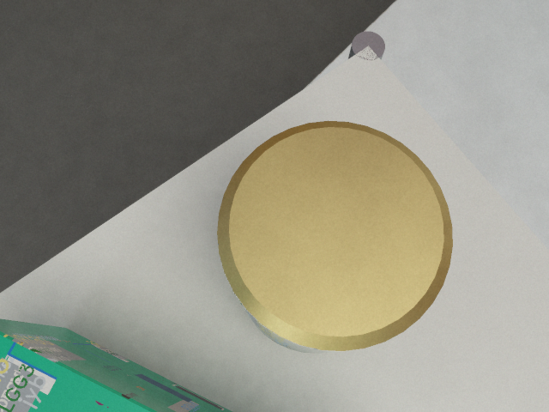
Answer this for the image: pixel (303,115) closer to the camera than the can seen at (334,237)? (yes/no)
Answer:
No
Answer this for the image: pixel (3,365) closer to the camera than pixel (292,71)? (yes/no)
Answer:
Yes
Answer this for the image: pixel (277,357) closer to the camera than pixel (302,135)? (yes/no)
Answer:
No
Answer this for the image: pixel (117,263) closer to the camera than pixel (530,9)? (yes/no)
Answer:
Yes
